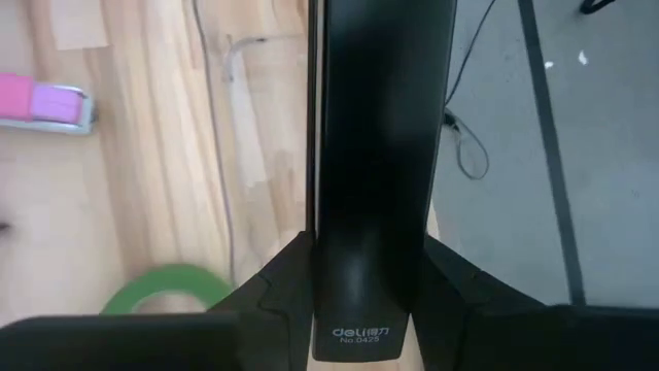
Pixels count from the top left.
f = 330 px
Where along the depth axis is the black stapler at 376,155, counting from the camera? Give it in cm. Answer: The depth is 7.6cm.
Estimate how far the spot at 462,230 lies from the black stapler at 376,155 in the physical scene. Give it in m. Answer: Best guess: 1.325m.
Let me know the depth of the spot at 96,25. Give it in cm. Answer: 30.2cm.
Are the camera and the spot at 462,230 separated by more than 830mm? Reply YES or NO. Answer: YES
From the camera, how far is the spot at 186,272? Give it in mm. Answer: It's roughly 299mm from the lens.
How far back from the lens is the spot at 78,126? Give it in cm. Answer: 27.6cm, roughly.
